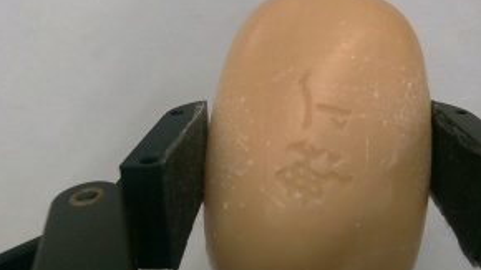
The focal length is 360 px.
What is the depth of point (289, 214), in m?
0.083
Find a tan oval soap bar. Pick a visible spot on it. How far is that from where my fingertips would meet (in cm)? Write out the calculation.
Where the fingertips would meet: pixel (308, 120), depth ≈ 10.8 cm
Tan oval soap bar: pixel (319, 148), depth ≈ 8.4 cm
Ahead = object depth - fingertip depth = 8.4 - 10.8 = -2.4 cm
Right of the fingertips ≈ 0.2 cm
Down from the fingertips ≈ 0.7 cm
Distance = √(ahead² + right² + down²) = √((-2.4)² + 0.2² + 0.7²) = 2.5 cm
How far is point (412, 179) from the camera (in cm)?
9.0
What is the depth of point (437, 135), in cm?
9.7
